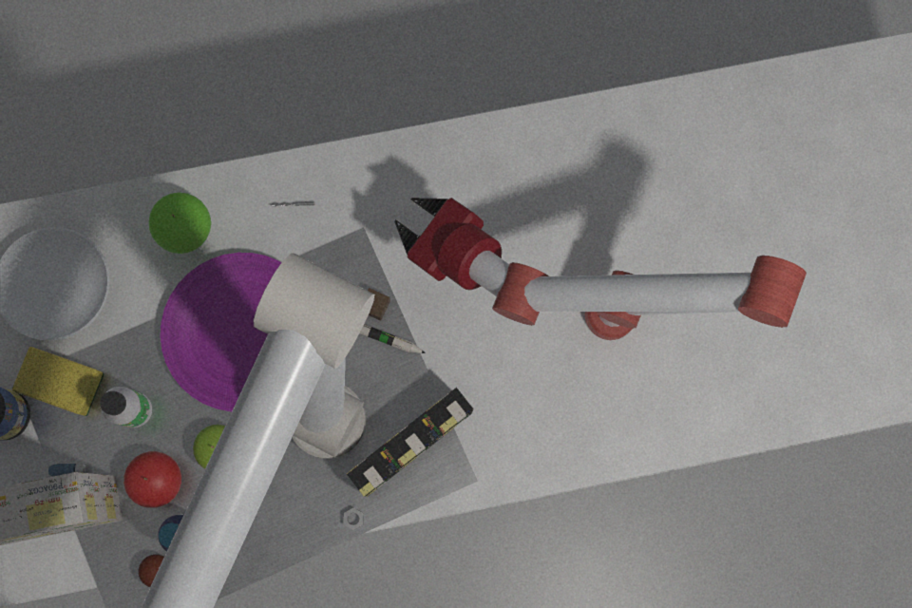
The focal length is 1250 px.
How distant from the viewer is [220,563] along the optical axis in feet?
3.652

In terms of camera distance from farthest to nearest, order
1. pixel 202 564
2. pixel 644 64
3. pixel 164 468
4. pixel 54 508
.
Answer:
pixel 644 64
pixel 164 468
pixel 54 508
pixel 202 564

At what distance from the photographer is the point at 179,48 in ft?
8.305

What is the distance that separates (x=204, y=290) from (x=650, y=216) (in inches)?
24.46

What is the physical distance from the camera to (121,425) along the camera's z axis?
161.8cm

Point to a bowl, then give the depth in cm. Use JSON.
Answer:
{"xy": [52, 283], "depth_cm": 170.0}

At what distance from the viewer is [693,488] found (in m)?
2.406

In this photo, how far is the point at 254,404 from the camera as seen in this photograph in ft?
3.657

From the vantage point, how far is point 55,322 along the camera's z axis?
1.688 m

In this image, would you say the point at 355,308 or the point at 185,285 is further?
the point at 185,285

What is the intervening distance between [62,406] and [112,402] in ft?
0.378

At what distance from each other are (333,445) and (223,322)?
0.281 m

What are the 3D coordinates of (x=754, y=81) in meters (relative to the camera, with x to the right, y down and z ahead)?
(0.423, -0.316, 1.766)

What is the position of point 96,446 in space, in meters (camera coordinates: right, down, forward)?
(-0.481, 0.190, 1.668)

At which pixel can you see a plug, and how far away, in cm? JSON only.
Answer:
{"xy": [66, 468], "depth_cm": 164.5}

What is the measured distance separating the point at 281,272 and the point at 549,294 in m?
0.390

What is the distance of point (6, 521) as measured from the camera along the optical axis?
1.465 metres

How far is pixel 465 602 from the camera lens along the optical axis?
2365 mm

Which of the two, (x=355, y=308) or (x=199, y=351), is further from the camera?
(x=199, y=351)
